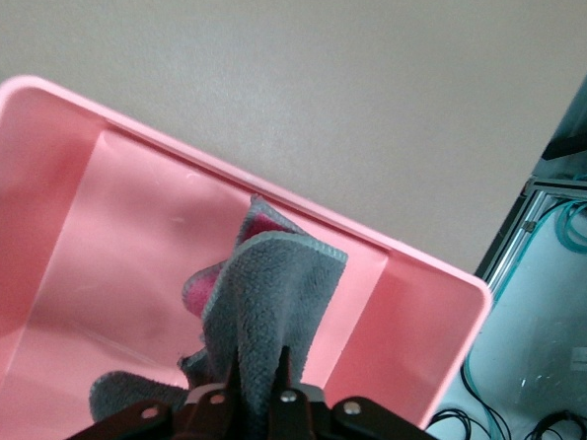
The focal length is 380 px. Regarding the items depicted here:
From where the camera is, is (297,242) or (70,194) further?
(70,194)

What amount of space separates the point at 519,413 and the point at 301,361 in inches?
56.77

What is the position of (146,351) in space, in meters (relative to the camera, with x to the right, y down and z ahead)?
(-0.107, 0.096, 0.274)

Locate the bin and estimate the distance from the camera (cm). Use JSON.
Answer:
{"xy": [49, 215], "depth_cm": 22.2}

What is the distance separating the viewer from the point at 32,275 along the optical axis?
233mm

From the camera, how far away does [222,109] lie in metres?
0.257

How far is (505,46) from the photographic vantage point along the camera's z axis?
0.944 feet

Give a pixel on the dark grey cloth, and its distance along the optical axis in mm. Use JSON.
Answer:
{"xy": [271, 295], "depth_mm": 135}

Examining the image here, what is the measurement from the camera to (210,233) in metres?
0.269

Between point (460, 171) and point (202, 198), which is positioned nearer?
point (202, 198)

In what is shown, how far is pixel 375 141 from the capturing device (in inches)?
11.10

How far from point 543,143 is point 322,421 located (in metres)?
0.300

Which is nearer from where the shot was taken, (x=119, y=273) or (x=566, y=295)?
(x=119, y=273)

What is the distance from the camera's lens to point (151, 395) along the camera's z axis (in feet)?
0.462

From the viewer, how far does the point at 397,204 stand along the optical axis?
0.294 metres

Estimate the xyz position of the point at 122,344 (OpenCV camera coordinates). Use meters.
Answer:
(-0.122, 0.090, 0.269)

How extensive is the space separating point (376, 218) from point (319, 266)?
14.9 cm

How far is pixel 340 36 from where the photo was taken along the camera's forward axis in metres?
0.264

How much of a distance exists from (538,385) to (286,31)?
4.715 ft
